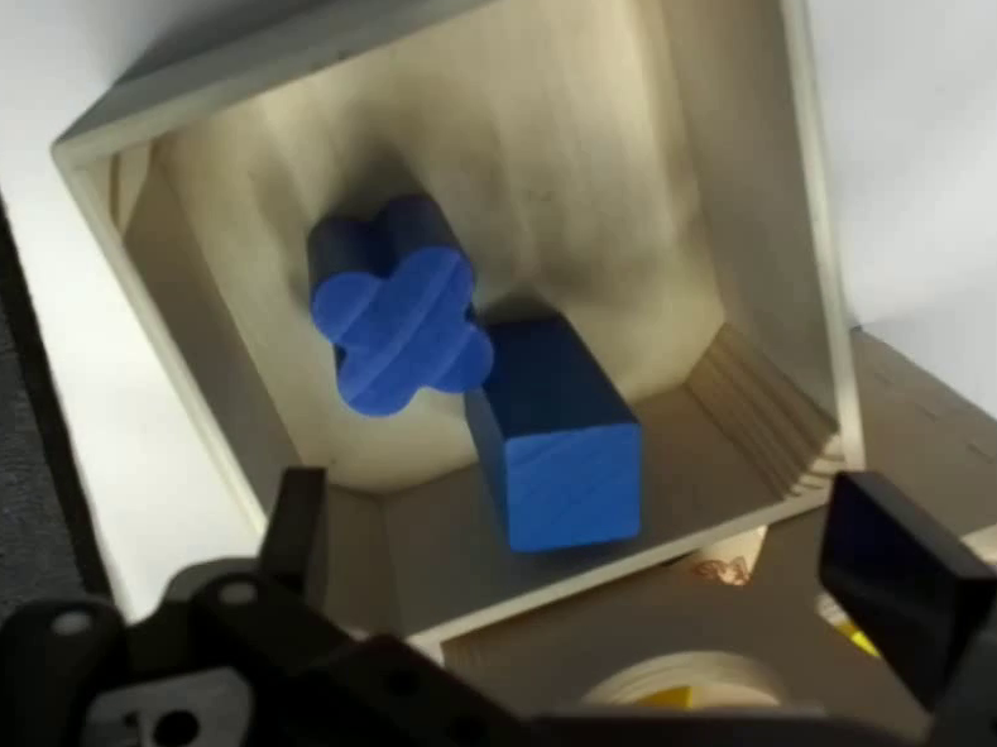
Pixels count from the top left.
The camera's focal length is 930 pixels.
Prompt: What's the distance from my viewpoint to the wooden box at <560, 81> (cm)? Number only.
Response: 22.0

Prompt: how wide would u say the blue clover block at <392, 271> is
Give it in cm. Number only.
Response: 3.5

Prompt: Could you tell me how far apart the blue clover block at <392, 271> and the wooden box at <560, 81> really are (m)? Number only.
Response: 0.067

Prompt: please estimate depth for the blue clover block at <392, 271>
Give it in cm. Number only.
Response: 19.5

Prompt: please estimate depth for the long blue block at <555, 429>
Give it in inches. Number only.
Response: 7.8

